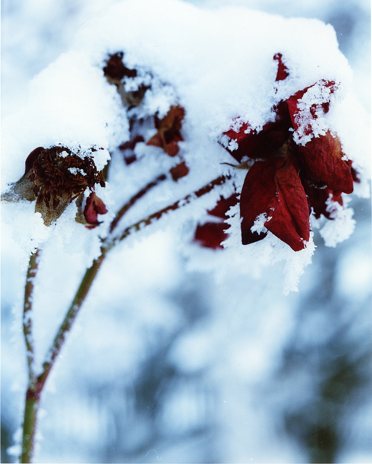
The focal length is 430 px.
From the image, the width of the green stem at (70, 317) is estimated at 4 millimeters.
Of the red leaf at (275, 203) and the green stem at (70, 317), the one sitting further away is the green stem.
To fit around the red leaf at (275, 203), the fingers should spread 20 millimeters.
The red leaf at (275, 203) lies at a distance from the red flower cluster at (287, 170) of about 12 millimeters.
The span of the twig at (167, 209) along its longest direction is 56 millimeters.
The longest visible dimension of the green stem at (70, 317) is 59 millimeters.
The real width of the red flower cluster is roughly 53 millimeters.
